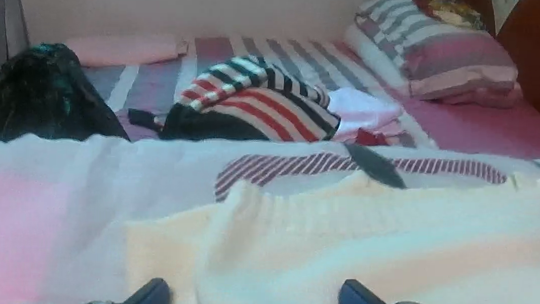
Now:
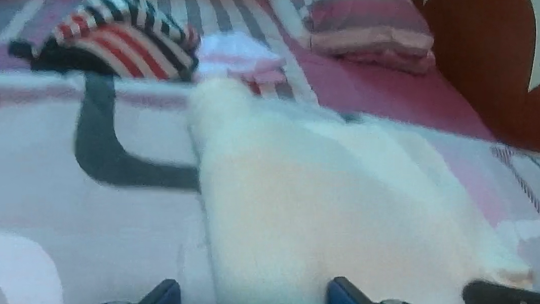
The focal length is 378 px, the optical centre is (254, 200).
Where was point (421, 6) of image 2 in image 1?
[497, 39]
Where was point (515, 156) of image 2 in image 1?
out of view
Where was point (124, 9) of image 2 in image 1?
[261, 73]
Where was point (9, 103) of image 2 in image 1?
[289, 174]
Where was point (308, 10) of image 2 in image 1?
[402, 58]
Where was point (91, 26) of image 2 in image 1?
[229, 91]
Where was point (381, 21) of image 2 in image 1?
[471, 60]
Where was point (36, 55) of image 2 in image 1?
[161, 123]
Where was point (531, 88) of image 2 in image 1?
out of view
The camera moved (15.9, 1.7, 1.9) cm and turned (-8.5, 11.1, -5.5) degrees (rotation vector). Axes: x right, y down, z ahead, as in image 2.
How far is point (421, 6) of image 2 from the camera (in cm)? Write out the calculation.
In image 1: (497, 39)
Lens distortion: too large to triangulate
Depth by eye ≈ 141.3 cm
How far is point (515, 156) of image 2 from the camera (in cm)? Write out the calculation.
In image 1: out of view, so can't triangulate
Depth by eye ≈ 42.9 cm
